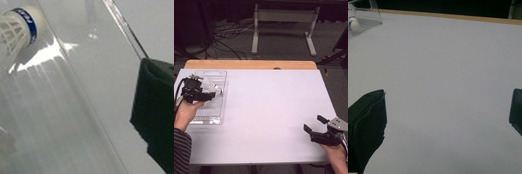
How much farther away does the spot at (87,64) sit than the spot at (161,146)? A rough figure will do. 0.13 metres.
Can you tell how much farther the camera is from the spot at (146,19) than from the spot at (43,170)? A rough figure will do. 0.07 metres.
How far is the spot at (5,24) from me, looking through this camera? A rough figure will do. 0.18 metres.
